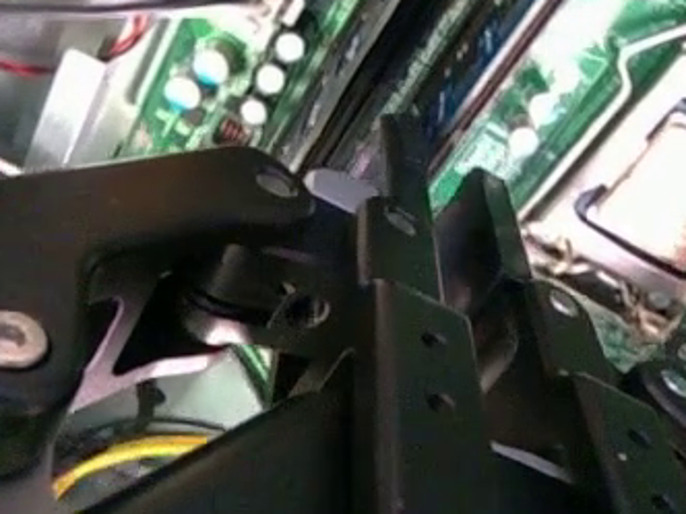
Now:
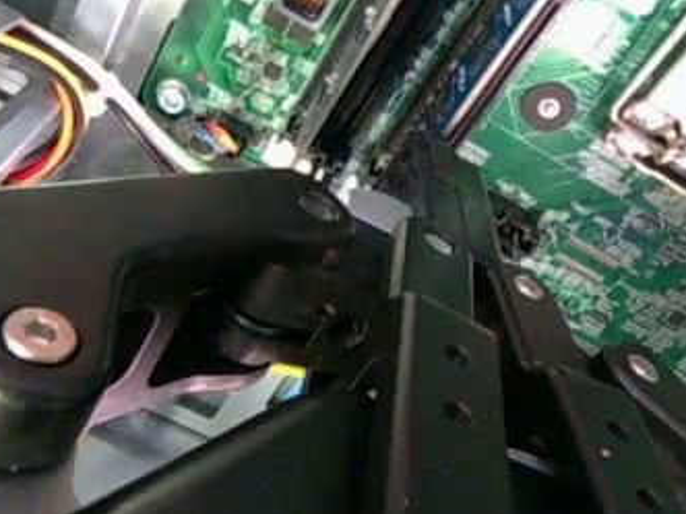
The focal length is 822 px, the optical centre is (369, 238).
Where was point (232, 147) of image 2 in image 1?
hidden
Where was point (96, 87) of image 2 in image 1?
hidden
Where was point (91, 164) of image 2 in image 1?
hidden
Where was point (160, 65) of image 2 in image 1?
hidden
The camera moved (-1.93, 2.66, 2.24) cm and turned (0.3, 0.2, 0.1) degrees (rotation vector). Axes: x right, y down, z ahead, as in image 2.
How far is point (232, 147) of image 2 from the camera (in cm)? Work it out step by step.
In image 1: hidden, so can't triangulate
Estimated depth ~ 18.6 cm
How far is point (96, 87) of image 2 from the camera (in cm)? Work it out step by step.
In image 1: hidden, so can't triangulate
Estimated depth ~ 17.6 cm
